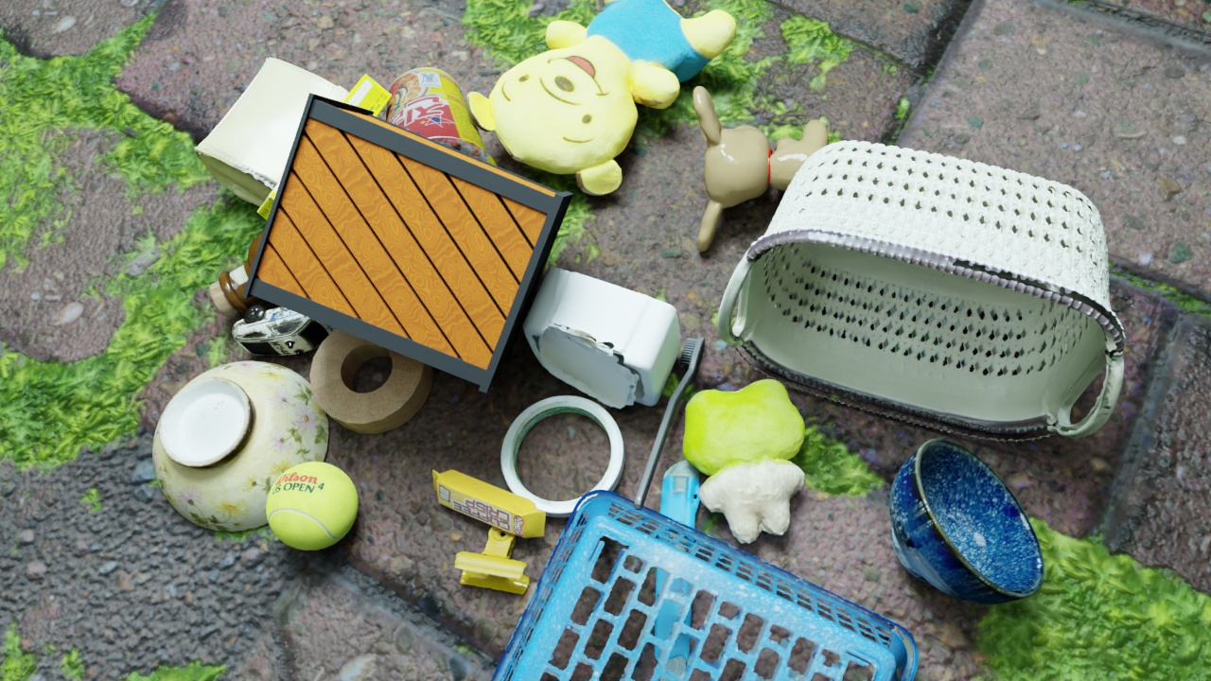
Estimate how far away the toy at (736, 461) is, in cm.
63.8
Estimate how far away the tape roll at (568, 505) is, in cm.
66.8
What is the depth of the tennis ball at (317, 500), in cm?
64.9
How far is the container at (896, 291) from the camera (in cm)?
60.8
